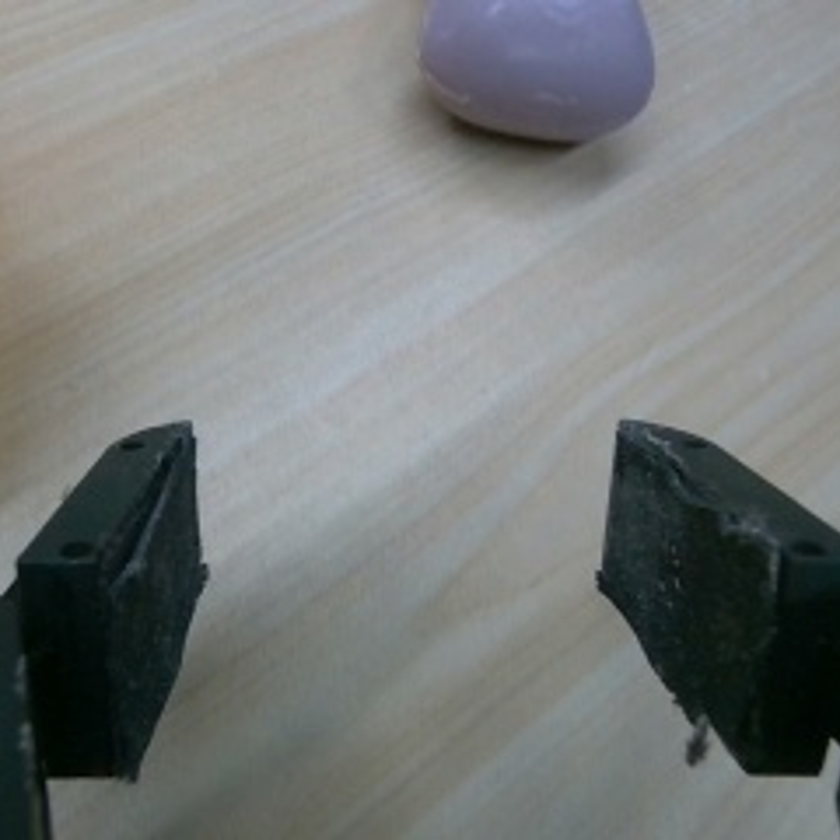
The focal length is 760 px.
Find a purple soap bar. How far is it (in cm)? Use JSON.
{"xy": [537, 64], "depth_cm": 15.1}
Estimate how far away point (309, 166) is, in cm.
16.4
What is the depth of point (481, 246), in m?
0.16
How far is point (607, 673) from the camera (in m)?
0.13
